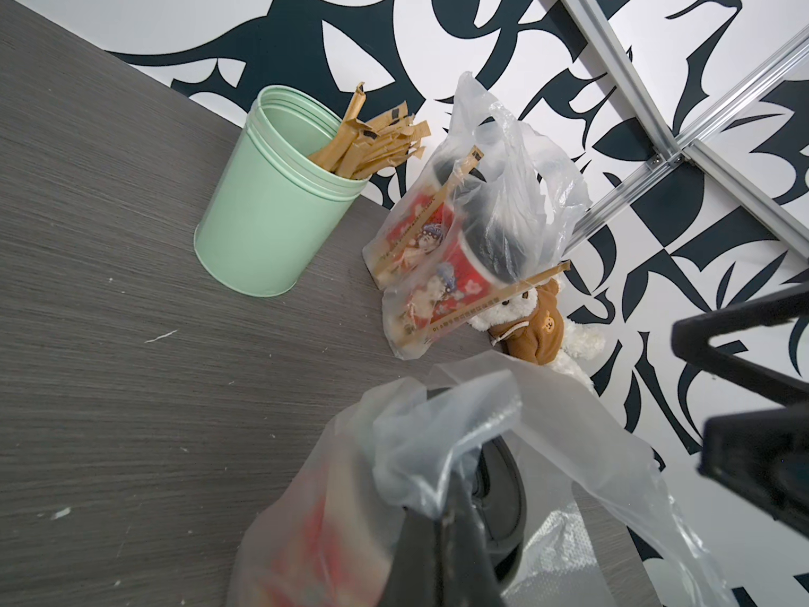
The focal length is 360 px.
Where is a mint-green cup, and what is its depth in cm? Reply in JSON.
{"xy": [279, 202], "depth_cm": 28.5}
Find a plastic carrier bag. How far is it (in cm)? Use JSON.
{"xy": [516, 191], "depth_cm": 34.3}
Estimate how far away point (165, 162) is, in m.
0.374
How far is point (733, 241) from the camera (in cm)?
64.3
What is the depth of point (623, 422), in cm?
69.7
